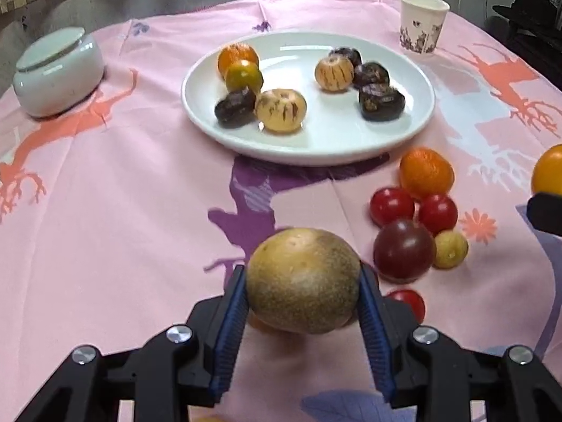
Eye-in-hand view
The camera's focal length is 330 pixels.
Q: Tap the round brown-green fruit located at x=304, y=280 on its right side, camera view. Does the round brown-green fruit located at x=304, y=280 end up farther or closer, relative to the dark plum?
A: farther
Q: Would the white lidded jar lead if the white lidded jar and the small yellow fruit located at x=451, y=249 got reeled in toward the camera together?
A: no
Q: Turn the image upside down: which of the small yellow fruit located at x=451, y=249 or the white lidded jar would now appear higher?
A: the small yellow fruit
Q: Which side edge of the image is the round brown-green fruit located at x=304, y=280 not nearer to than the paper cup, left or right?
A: right
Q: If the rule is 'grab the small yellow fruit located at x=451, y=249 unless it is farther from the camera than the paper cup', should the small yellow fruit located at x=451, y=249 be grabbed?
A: yes
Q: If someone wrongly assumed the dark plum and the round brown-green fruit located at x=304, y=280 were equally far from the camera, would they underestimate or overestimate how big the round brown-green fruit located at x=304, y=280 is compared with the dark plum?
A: overestimate
